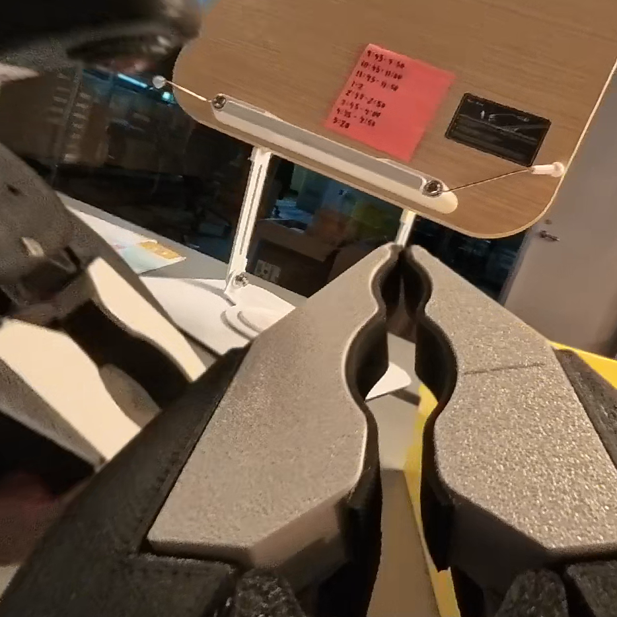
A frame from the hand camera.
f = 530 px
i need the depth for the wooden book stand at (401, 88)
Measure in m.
The distance between the lens and the wooden book stand at (401, 88) is 0.406 metres.

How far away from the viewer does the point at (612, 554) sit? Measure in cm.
Relative to the camera, the point at (612, 554) sits at a depth of 5.9 centimetres.

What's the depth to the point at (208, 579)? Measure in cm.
The z-distance from the camera to the point at (208, 579) is 6.5 centimetres.

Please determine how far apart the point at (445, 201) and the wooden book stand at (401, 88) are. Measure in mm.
Taking depth into account, the point at (445, 201) and the wooden book stand at (401, 88) are 106 millimetres apart.

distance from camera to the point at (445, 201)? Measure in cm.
In this image, the depth of the point at (445, 201) is roughly 36.6 centimetres.

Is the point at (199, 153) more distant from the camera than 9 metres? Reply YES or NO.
NO

